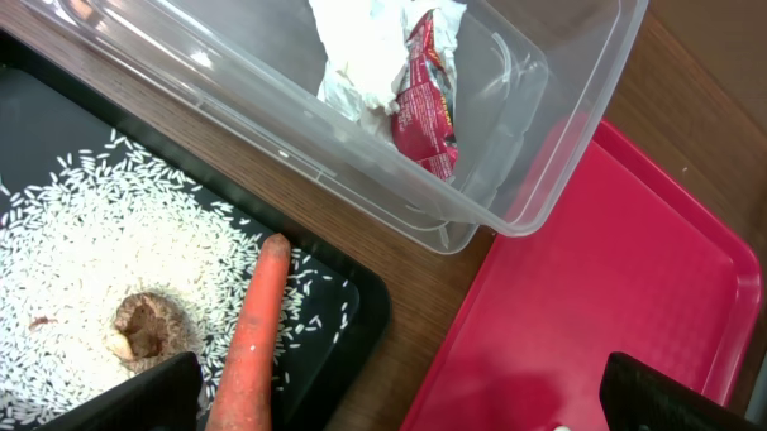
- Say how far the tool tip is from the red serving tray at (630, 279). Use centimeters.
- about 34.3 centimeters
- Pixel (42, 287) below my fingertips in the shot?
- no
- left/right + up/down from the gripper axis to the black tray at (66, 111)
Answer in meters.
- left by 0.191 meters, up by 0.031 meters
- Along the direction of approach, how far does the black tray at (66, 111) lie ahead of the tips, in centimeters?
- about 16.4 centimeters
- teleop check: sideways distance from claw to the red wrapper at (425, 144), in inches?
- right by 0.5 inches
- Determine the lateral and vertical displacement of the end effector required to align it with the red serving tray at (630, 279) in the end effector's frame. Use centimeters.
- right by 20.4 centimeters, down by 13.2 centimeters
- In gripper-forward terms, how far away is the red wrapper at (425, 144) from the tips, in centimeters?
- about 17.8 centimeters
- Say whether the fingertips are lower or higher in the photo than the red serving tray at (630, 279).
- lower
